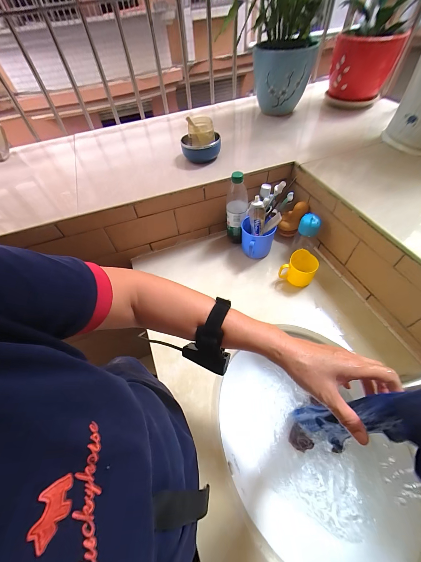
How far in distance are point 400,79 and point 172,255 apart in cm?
96.6

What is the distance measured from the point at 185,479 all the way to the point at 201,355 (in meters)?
0.155

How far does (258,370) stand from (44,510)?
20.67 inches

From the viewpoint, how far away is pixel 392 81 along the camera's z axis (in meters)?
0.766

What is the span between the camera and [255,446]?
0.519m

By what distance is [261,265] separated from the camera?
26.21 inches

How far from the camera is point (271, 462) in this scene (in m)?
0.517

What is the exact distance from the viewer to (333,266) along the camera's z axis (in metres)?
0.637

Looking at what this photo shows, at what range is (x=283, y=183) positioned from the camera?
1.938 ft

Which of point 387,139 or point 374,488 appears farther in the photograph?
point 387,139

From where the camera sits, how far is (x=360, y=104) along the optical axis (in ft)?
2.573

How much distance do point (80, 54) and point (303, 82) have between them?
2.282 ft

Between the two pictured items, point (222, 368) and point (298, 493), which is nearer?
point (222, 368)

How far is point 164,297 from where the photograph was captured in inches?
12.04

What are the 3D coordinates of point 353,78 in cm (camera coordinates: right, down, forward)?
(46.9, -66.1, 74.3)

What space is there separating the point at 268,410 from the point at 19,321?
57.8cm

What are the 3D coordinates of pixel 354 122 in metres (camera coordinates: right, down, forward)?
(0.477, -0.526, 0.754)

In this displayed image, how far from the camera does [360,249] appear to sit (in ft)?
1.767

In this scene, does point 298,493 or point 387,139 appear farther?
point 387,139

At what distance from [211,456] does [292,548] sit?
0.228 meters

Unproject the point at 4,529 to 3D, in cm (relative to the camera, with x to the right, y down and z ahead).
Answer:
(-12.8, 15.4, 14.1)

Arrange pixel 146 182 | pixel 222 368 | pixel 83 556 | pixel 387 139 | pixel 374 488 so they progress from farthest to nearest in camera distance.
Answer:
pixel 146 182, pixel 387 139, pixel 374 488, pixel 222 368, pixel 83 556

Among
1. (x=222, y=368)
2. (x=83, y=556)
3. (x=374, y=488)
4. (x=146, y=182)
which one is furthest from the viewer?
(x=146, y=182)
